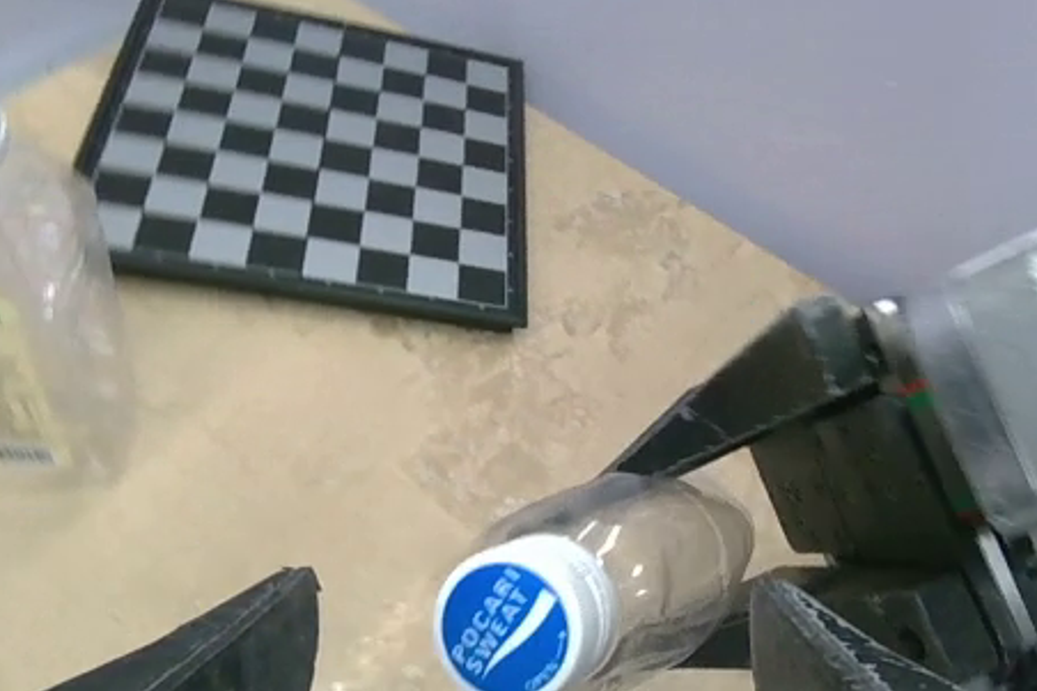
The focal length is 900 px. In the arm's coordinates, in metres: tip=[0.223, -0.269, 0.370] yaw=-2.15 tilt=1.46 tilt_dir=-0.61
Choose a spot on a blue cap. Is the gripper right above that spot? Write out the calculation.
Blue cap: at (524, 623)
Where the gripper would land: (511, 624)
Gap right in the picture ~ 0.002 m
Gap up in the picture ~ 0.000 m
Picture right, in the arm's axes = (cos(yaw), sin(yaw)) = (cos(-2.15), sin(-2.15)) = (-0.547, -0.837)
Picture up, in the arm's axes = (-sin(yaw), cos(yaw)) = (0.837, -0.547)
Move = gap right * picture right + gap up * picture up = 0.002 * (-0.547, -0.837) + 0.000 * (0.837, -0.547) = (-0.001, -0.002) m
Goal = tip + move = (0.223, -0.269) + (-0.001, -0.002) = (0.222, -0.271) m
Distance to move = sqrt((-0.001)**2 + (-0.002)**2) = 0.002 m
Lined up (within 0.02 m)? 0.002 < 0.02, so yes
